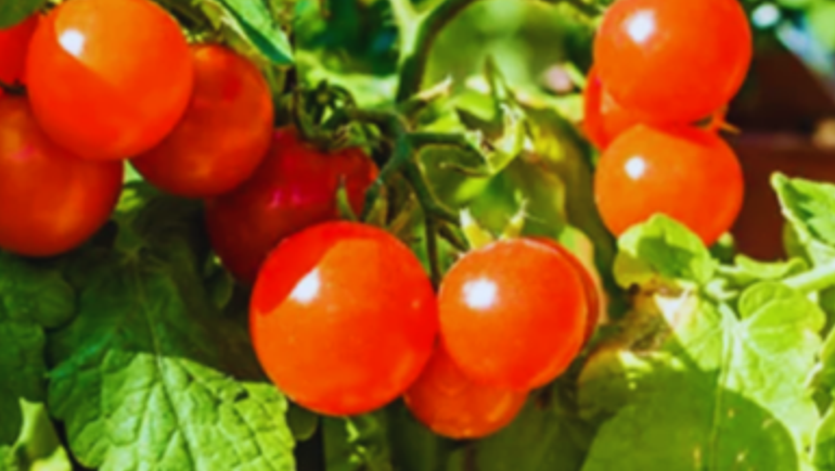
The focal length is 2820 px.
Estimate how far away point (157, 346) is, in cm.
52.0
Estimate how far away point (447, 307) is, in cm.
50.6
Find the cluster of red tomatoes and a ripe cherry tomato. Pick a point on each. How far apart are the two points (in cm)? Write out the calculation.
Cluster of red tomatoes: pixel (669, 105), depth ≈ 54.1 cm
Ripe cherry tomato: pixel (343, 317), depth ≈ 49.4 cm
Gap across the image ≈ 7.4 cm
Depth gap = 54.1 - 49.4 = 4.7 cm
Straight-line distance = √(gap across the image² + depth gap²) = √(7.4² + 4.7²) = 8.8 cm
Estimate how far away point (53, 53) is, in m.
0.489
